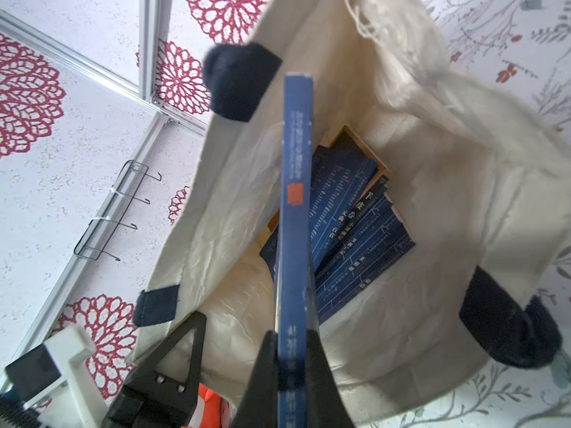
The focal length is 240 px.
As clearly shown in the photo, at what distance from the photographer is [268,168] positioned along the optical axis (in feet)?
0.65

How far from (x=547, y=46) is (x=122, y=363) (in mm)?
820

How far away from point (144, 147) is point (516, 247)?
77.1cm

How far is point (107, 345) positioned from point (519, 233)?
0.72 m

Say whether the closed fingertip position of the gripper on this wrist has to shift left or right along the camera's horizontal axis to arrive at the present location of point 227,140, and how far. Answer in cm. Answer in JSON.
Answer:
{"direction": "left", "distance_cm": 3.9}

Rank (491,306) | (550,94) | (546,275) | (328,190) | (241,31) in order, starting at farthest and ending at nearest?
1. (241,31)
2. (328,190)
3. (550,94)
4. (546,275)
5. (491,306)

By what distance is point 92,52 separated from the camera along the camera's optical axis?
62.7 centimetres

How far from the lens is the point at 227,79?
4.60 inches

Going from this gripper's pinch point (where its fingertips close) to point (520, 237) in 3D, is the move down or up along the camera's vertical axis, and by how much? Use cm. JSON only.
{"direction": "up", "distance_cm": 3.9}

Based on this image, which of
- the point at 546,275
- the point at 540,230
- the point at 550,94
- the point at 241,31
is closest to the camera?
the point at 540,230

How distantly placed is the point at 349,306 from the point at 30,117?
816 mm

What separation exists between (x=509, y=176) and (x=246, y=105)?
133mm

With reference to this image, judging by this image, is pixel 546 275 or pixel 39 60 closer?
pixel 546 275

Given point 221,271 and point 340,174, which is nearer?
point 221,271

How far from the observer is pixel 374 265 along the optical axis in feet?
0.80

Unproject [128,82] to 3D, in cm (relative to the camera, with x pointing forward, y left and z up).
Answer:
(68.2, 44.4, 34.6)

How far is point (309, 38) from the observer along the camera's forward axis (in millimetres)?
139

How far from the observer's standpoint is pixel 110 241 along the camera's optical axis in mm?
592

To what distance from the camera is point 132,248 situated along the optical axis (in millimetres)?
610

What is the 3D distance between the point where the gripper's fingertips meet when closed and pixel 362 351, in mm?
160

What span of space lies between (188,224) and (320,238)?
145mm

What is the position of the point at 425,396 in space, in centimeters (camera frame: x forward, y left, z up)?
(16.2, -9.6, -11.6)

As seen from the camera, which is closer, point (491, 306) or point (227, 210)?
point (491, 306)

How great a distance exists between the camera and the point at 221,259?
23.2 centimetres

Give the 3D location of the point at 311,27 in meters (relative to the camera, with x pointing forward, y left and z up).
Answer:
(0.134, -0.015, 0.099)

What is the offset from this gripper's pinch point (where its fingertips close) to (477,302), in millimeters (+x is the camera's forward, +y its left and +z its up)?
(33, -102, 4)

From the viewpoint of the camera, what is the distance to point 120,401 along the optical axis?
193 millimetres
